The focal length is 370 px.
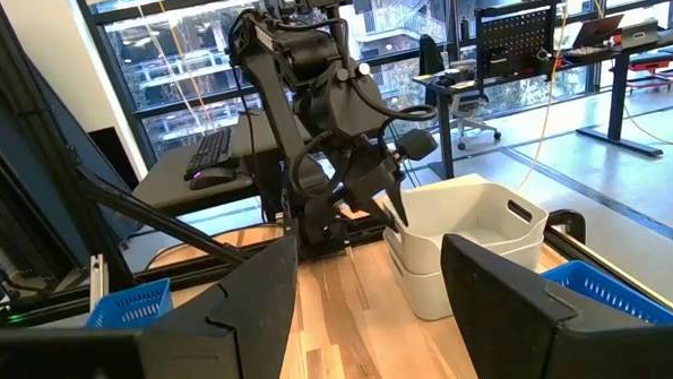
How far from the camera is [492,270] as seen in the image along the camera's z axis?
3.09 inches

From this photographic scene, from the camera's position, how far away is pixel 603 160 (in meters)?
2.74

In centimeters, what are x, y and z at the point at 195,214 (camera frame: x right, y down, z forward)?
(-37.6, 6.6, 97.7)

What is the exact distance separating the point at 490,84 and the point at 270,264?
2432mm

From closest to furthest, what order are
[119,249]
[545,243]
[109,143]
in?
[545,243] < [119,249] < [109,143]

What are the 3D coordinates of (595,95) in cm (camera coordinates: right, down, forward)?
(278.3, -100.9, 386.7)

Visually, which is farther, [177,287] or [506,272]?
[177,287]

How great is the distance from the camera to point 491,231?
2.014ft

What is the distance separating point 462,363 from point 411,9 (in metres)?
3.55

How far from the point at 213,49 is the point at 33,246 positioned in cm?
208.5

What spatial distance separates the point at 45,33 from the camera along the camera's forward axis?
9.166 ft

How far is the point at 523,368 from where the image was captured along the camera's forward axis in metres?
0.07

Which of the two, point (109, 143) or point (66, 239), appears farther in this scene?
point (109, 143)

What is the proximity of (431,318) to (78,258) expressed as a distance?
2.92m

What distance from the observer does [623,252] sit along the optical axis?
1790mm

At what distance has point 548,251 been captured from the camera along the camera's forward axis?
571 millimetres

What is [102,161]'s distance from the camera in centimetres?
291.4

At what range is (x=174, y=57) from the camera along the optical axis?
10.872 feet

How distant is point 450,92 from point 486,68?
249 millimetres

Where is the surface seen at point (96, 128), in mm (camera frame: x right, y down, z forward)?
(-2027, -517, 3078)

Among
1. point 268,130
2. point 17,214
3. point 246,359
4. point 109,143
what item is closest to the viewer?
point 246,359

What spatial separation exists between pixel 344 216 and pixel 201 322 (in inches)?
26.41

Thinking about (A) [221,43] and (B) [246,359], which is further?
(A) [221,43]
